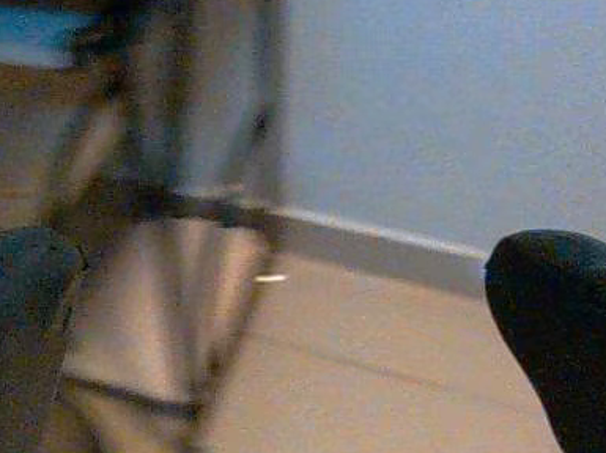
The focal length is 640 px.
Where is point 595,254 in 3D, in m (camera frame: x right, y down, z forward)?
(0.038, 0.004, 0.089)

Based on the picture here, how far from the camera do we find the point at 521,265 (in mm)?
97

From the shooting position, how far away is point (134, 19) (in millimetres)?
401

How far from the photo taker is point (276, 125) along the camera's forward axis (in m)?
0.91

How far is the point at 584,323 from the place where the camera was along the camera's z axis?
0.08 metres

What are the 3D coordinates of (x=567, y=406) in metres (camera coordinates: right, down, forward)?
(0.035, 0.024, 0.090)

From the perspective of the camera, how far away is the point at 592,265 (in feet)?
0.28

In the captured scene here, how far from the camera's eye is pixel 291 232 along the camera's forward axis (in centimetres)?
106.4

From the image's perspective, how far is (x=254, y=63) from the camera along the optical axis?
860mm

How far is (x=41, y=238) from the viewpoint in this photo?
0.09m

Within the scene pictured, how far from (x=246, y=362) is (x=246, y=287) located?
0.12 meters

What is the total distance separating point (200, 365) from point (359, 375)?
233mm

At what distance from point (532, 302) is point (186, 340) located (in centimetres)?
67.7

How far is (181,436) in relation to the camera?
2.910 ft

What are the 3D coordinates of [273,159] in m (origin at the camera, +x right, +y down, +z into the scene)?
(-0.047, -0.102, 0.963)

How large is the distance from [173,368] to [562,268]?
0.85 m
